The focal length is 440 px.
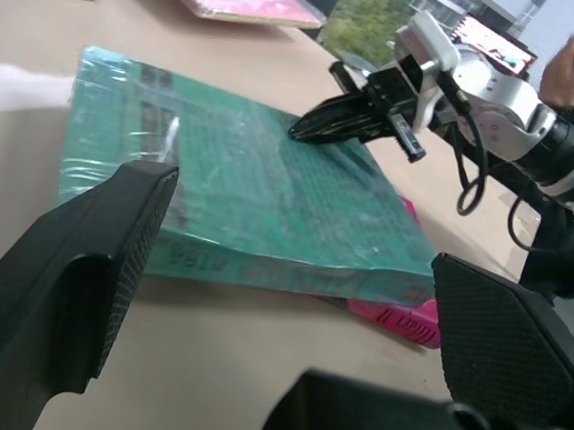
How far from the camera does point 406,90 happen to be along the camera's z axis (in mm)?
339

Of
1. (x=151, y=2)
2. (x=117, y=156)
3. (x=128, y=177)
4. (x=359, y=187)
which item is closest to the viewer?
(x=128, y=177)

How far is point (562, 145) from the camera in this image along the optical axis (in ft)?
1.224

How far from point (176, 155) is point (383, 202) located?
15.3cm

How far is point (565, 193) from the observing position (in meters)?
0.394

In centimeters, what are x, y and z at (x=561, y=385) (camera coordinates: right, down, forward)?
(4.1, 2.5, 6.6)

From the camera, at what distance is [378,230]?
28.7 cm

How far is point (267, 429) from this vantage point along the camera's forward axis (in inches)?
2.13

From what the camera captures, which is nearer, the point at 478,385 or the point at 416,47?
the point at 478,385

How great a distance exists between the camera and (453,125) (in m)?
0.387

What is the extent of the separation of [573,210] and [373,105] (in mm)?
225

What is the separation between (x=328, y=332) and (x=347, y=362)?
20 mm

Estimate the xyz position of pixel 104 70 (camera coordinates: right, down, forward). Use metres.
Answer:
(-0.114, -0.090, 0.265)

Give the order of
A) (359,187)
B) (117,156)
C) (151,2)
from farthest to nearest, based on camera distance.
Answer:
(151,2) → (359,187) → (117,156)

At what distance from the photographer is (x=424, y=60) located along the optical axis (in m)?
0.325

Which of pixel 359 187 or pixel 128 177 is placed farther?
pixel 359 187

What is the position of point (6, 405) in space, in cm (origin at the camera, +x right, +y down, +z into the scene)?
(-3.5, 2.4, 5.3)

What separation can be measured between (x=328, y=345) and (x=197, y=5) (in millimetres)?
392

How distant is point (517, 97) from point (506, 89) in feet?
0.036

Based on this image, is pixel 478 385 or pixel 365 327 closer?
pixel 478 385

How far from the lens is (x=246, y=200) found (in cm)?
23.8

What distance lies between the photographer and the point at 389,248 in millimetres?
276

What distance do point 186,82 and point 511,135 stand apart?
27.1 centimetres
